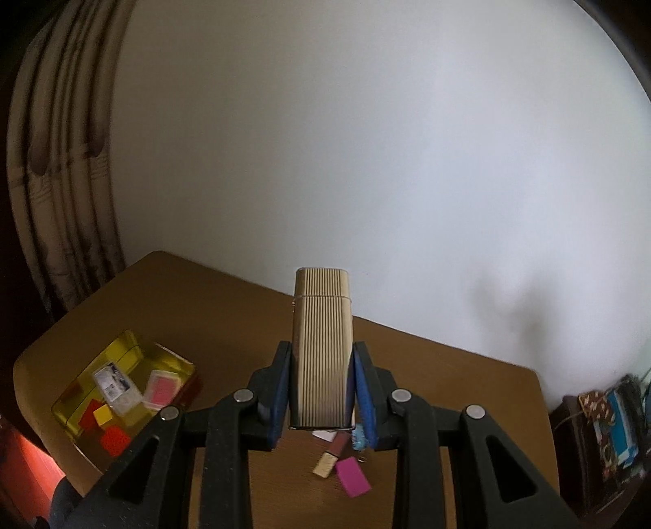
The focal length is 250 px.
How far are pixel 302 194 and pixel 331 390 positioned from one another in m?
0.461

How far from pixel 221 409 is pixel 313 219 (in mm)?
486

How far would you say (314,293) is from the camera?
0.120 meters

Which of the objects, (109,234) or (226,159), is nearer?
(226,159)

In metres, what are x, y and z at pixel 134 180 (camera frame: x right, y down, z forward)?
(-0.606, -0.337, 0.599)

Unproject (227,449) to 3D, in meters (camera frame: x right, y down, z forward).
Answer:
(-0.025, 0.042, 0.051)

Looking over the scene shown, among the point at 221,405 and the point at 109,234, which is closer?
the point at 221,405

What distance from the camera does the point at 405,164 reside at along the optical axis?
0.415 m

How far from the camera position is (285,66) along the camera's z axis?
36.3cm

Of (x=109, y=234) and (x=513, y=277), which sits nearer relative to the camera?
(x=513, y=277)

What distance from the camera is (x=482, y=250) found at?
44.5cm

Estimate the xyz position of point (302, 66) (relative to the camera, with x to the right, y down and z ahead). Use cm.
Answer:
(-4.1, -42.0, 35.7)

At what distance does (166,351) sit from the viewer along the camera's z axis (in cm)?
36.4

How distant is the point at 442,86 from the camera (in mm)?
316

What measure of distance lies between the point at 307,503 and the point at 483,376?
48.6cm

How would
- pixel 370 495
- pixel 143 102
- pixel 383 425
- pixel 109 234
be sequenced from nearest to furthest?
1. pixel 383 425
2. pixel 370 495
3. pixel 143 102
4. pixel 109 234

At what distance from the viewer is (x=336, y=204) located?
490 mm

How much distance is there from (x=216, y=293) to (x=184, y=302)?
0.274 ft

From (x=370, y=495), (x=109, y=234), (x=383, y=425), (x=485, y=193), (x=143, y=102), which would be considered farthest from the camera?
(x=109, y=234)

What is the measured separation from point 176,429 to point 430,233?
0.501 m

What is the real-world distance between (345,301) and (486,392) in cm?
55.0

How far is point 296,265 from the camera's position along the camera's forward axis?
58.8 centimetres

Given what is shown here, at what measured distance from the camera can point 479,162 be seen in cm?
36.7
